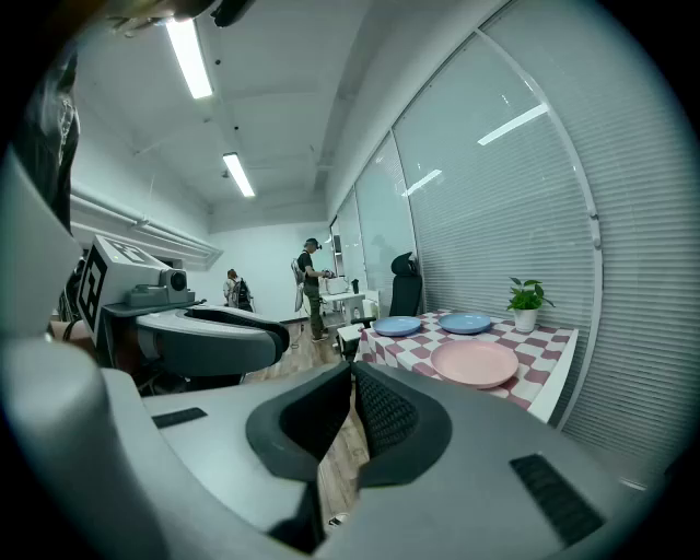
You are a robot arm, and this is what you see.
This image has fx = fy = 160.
How far apart are the surface at (310, 188) and the surface at (243, 305) in real space, point to point, in meters? Digits only. 3.16
Does the surface at (223, 244) sit beyond the 2 meters mark from the camera? yes
distance camera the surface at (401, 308)
[meters] Digits only. 1.27
Say how far the surface at (401, 308) is from the surface at (492, 249). [meters] Digits only. 0.77
Let me know how far beyond the surface at (243, 305) the surface at (210, 293) sits along the viewing direction. [meters] Digits only. 0.76
From the surface at (325, 324), how far is the surface at (223, 244), in meters? Digits only. 3.21
Please compare the surface at (325, 324) and the surface at (492, 249) and say which is nearer to the camera. surface at (492, 249)
depth from camera for the surface at (310, 188)
[meters] Digits only. 3.83
